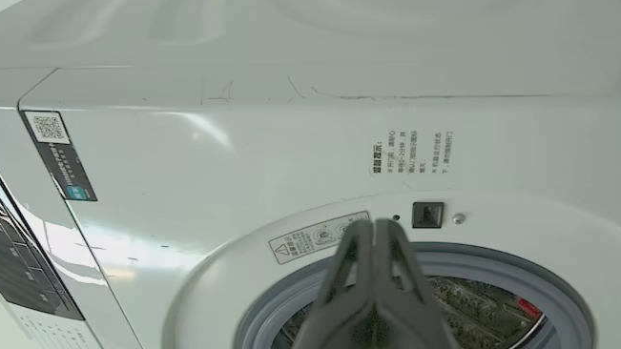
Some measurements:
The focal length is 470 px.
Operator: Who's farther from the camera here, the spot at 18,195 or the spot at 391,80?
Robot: the spot at 18,195
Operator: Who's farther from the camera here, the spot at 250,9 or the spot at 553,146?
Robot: the spot at 250,9
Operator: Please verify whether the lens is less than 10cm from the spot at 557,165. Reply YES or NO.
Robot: NO
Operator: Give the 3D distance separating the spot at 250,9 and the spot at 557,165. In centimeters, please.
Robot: 28cm
